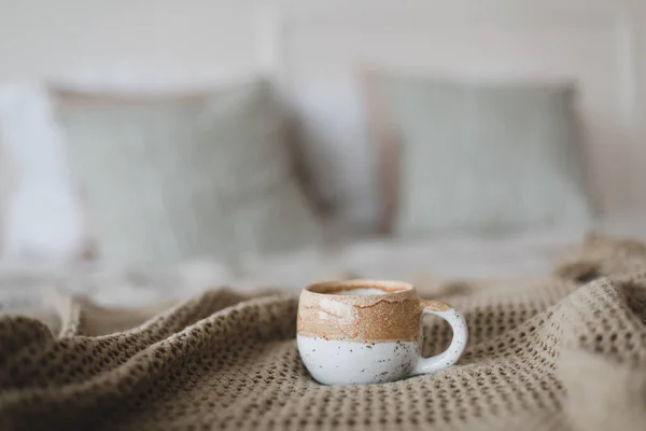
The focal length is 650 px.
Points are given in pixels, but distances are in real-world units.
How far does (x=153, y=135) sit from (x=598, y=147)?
1527 mm

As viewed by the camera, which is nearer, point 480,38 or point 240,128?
point 240,128

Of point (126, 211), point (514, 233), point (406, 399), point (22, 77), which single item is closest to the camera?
point (406, 399)

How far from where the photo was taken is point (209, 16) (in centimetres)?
208

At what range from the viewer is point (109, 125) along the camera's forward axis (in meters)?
1.38

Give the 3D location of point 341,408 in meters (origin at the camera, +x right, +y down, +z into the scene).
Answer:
(0.01, 0.13, 0.43)

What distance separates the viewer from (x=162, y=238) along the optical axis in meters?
1.28

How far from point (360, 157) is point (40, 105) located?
81cm

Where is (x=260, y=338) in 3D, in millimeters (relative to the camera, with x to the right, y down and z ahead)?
(-59, 116, 614)

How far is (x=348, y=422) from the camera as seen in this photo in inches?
15.9

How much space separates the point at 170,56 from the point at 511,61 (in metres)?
1.15

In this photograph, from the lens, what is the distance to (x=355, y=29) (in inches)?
84.8

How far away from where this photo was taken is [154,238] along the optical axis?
4.19 feet

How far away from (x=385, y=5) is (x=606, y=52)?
819 millimetres

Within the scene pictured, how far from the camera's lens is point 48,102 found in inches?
61.1

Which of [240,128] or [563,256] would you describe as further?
[240,128]

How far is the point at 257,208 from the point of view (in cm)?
139

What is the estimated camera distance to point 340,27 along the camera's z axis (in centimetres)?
215

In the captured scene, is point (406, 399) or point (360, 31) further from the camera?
point (360, 31)

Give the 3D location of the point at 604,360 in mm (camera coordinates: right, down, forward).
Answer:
(162, 83, 375)

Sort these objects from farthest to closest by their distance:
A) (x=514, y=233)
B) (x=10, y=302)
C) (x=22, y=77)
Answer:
(x=22, y=77) > (x=514, y=233) > (x=10, y=302)

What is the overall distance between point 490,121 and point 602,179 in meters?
0.74

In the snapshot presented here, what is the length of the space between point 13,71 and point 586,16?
75.0 inches
